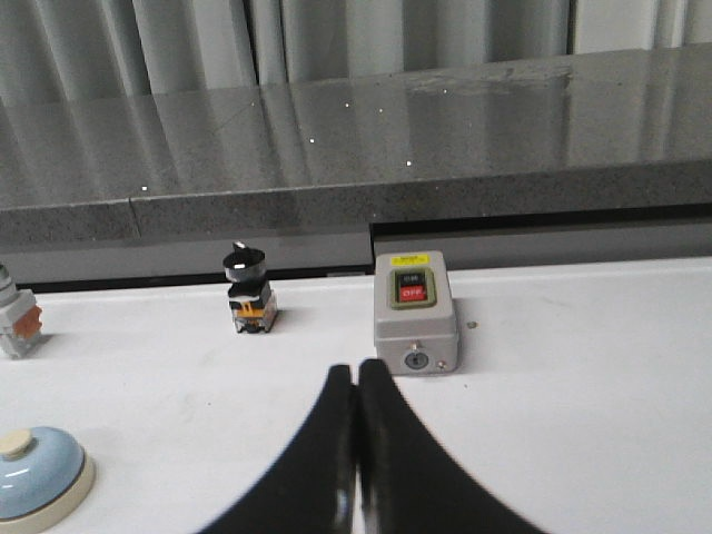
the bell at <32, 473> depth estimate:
12.1 in.
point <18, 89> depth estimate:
45.3 in.
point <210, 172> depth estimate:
22.3 in.
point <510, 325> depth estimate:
17.3 in.
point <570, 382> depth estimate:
14.7 in.
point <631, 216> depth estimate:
19.4 in.
